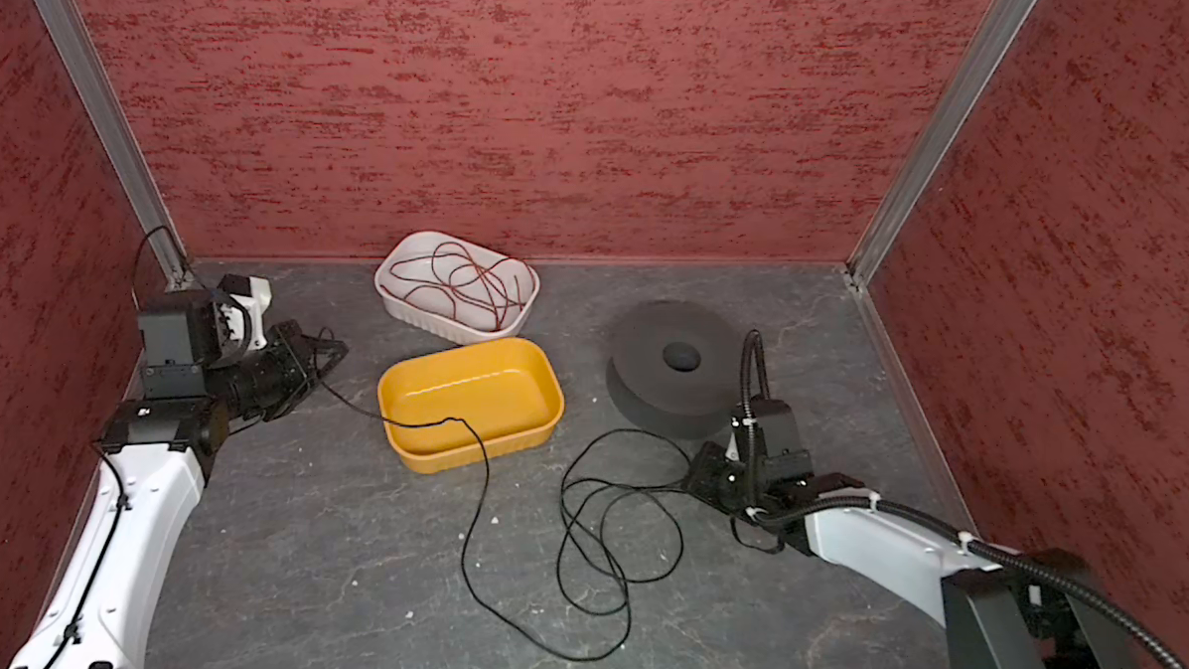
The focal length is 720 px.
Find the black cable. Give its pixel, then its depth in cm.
(543, 651), 83.7 cm
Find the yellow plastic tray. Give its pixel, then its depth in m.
(509, 394), 1.068 m
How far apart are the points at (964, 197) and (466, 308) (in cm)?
74.9
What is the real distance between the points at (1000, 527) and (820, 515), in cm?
49.4
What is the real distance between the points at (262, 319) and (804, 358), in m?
0.823
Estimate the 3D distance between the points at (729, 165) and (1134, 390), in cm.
56.8
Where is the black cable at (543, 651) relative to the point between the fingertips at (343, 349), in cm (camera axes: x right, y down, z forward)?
22.6, 35.2, 3.6
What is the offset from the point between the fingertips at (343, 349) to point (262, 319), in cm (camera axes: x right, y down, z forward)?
-6.6, -3.2, -7.5
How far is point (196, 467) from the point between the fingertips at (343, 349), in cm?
26.4
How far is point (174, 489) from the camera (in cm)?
52.8
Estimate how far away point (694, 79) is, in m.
0.992
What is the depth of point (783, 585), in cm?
89.6
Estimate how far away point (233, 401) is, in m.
0.664
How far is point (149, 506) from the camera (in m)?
0.507
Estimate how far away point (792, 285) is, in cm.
121.3
